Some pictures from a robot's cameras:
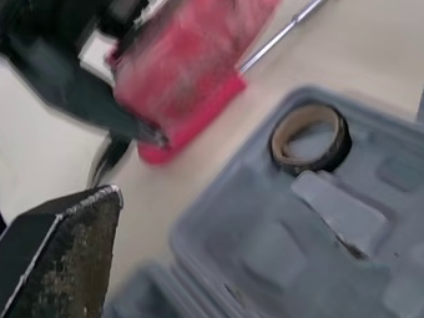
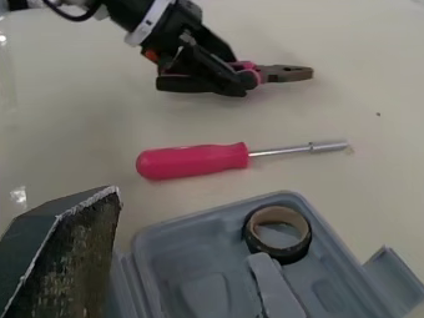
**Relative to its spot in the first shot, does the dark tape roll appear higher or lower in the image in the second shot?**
Lower

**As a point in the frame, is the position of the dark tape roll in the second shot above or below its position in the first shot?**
Below

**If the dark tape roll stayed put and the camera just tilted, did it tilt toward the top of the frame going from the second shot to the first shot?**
No

